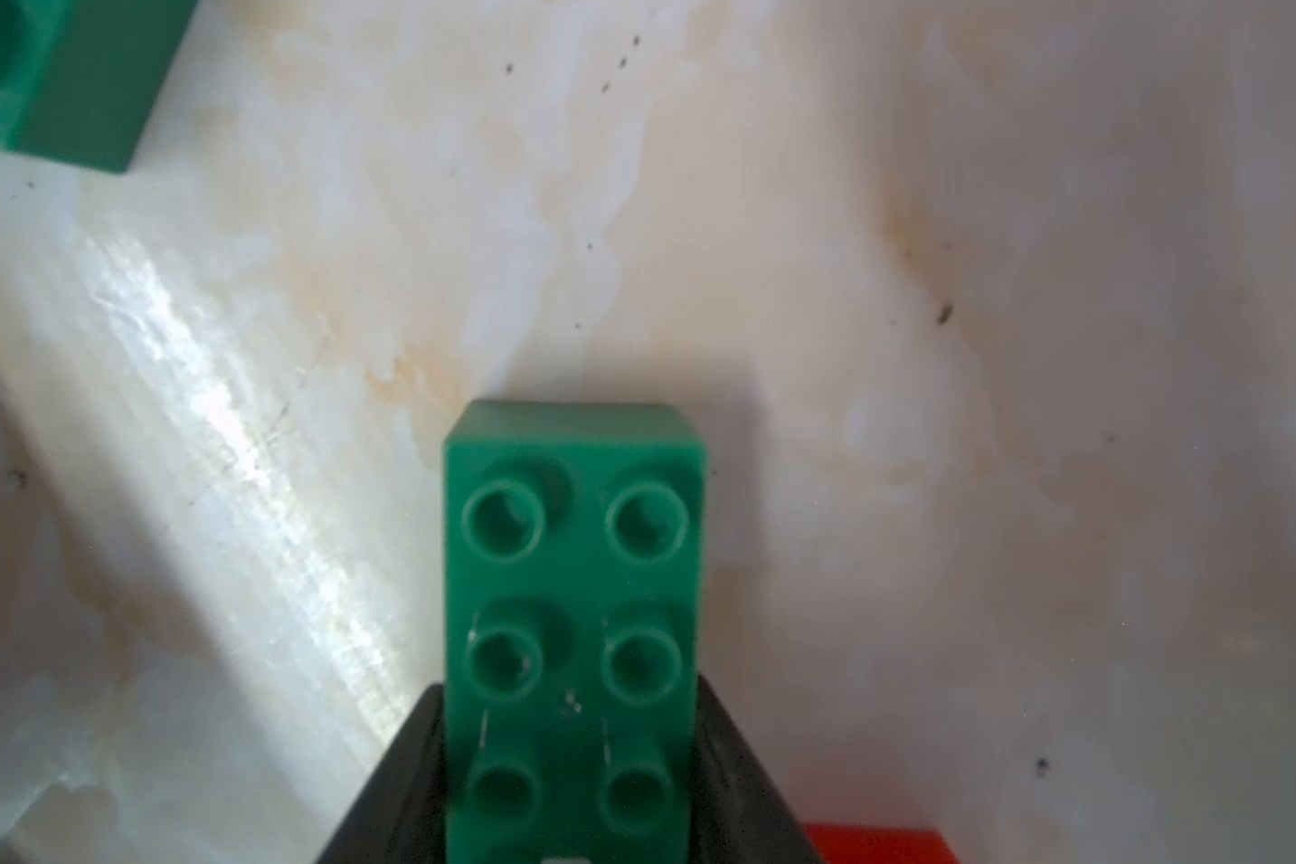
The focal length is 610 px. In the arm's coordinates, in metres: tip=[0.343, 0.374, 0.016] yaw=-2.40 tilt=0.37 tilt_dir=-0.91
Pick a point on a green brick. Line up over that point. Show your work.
Green brick: pixel (577, 487)
Where the gripper would land: (571, 723)
Error right in the picture ≈ 0.000 m
Error up in the picture ≈ 0.040 m
Picture right, in the arm's axes = (cos(yaw), sin(yaw)) = (cos(-2.40), sin(-2.40)) = (-0.737, -0.675)
Picture up, in the arm's axes = (-sin(yaw), cos(yaw)) = (0.675, -0.737)
Move = error right * picture right + error up * picture up = 0.000 * (-0.737, -0.675) + 0.040 * (0.675, -0.737) = (0.027, -0.029) m
Target = tip + move = (0.343, 0.374) + (0.027, -0.029) = (0.370, 0.345) m
Length of the move = sqrt(0.027^2 + (-0.029)^2) = 0.040 m
Lined up before moving (within 0.02 m)? 0.040 >= 0.02, so no
